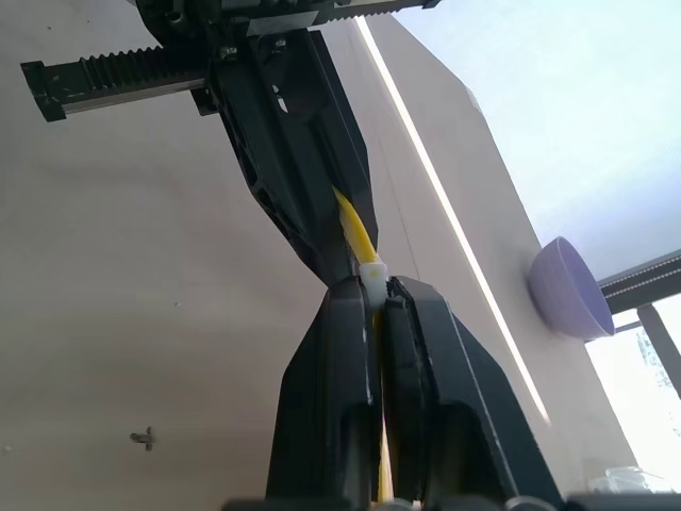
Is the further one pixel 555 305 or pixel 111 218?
pixel 555 305

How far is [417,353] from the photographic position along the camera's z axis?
69 millimetres

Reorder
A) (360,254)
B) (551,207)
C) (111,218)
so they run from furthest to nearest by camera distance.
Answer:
(551,207), (111,218), (360,254)

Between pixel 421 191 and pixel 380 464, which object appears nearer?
pixel 380 464

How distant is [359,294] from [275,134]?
62 millimetres

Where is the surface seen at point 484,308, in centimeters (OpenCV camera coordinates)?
(14.7, 5.2, 40.6)

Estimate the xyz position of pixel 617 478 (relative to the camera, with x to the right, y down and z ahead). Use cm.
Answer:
(30.4, 24.0, 44.2)

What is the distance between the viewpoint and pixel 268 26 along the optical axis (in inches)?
4.68

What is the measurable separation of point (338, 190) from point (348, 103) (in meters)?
0.029

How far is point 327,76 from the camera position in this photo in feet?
0.413

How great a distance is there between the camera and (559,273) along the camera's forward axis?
1.591 ft

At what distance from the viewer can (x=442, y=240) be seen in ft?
1.330

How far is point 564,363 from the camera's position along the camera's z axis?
1.620ft

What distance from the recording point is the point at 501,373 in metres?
0.067

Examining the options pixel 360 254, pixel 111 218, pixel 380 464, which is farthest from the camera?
pixel 111 218

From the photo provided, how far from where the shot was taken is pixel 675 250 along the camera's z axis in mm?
692

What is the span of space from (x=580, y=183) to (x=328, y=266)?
0.822 metres

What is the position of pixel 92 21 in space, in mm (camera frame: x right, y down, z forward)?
(-122, -117, 209)

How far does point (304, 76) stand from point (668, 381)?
86.5 cm

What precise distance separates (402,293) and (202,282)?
0.127m

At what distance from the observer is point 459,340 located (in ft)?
0.230

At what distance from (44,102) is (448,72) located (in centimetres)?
74.5

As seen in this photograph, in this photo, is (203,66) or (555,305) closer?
(203,66)
